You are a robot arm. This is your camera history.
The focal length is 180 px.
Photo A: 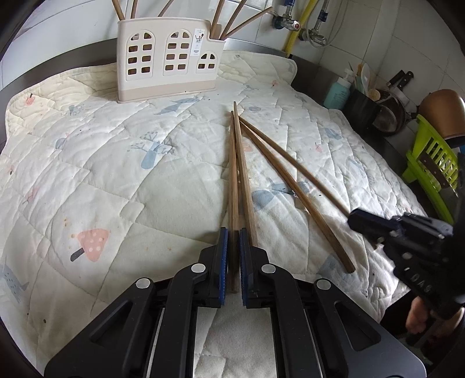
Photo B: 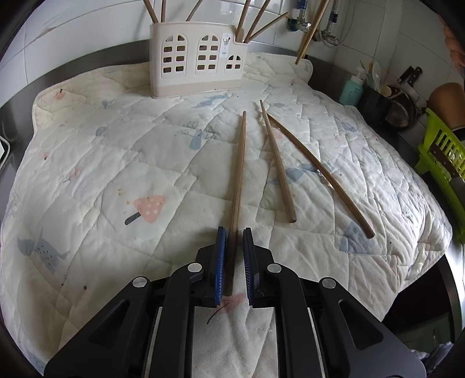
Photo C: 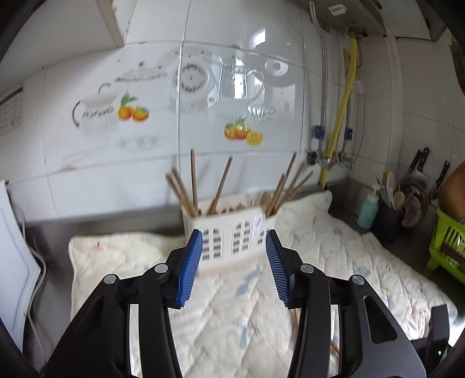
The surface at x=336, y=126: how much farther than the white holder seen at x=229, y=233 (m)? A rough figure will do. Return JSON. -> {"value_m": 0.15}
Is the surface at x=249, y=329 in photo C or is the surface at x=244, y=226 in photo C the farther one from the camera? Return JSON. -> {"value": "surface at x=244, y=226 in photo C"}
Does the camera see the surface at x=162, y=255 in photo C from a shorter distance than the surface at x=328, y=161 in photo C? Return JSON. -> {"value": true}
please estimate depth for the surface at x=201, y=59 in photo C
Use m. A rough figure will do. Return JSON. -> {"value_m": 0.30}
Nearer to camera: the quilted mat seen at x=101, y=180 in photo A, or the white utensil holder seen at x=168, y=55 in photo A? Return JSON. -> {"value": "quilted mat"}
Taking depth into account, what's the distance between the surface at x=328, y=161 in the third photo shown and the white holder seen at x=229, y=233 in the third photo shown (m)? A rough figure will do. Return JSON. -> {"value_m": 0.34}
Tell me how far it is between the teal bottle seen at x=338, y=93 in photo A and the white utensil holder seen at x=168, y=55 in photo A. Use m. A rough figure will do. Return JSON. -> {"value_m": 0.49}
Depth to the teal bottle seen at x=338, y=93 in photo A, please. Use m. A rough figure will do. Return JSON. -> {"value_m": 0.43}
